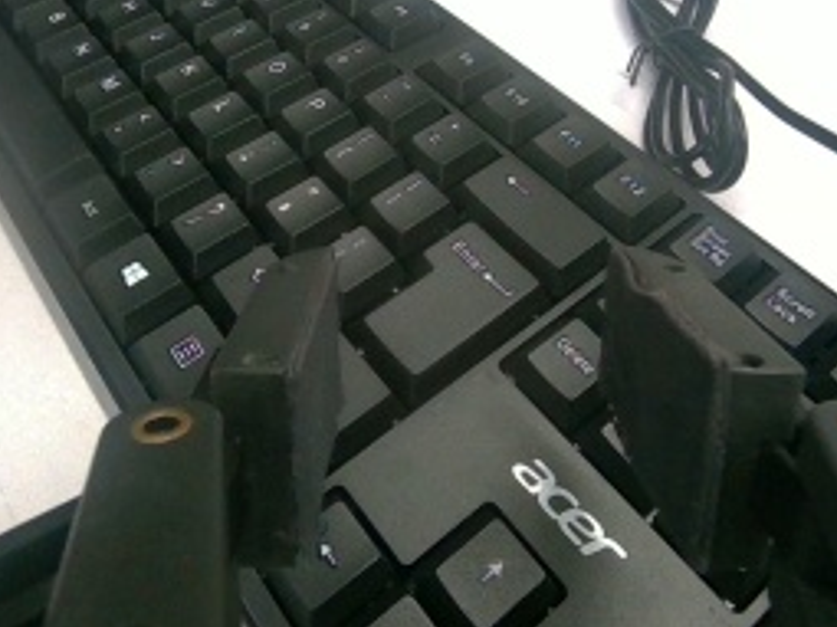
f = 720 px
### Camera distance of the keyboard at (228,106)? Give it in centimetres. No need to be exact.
18 centimetres, roughly.

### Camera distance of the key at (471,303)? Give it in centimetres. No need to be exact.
14 centimetres, roughly.

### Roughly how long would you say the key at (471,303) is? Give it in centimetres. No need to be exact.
Looks like 4 centimetres.

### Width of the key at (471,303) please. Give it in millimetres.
Best guess: 20 millimetres.

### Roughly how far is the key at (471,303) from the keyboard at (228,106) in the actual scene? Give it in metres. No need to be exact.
I get 0.08 metres.

